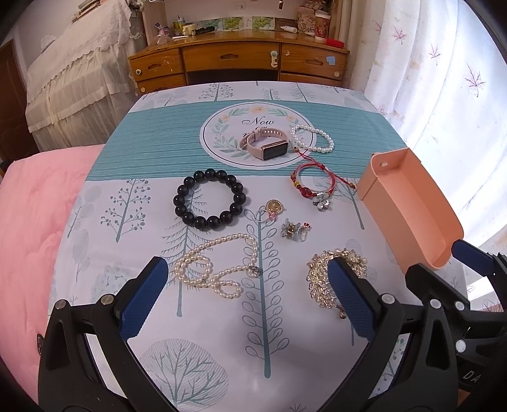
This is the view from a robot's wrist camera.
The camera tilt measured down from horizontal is 57°.
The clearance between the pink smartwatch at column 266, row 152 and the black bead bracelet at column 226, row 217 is 5 cm.
